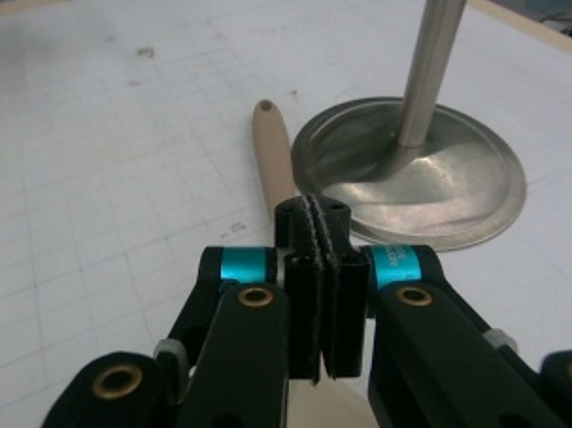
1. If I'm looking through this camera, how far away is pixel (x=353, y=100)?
12.4 inches
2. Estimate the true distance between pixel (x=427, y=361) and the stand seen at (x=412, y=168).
8.1 inches
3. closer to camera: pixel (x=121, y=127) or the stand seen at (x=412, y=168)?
the stand seen at (x=412, y=168)
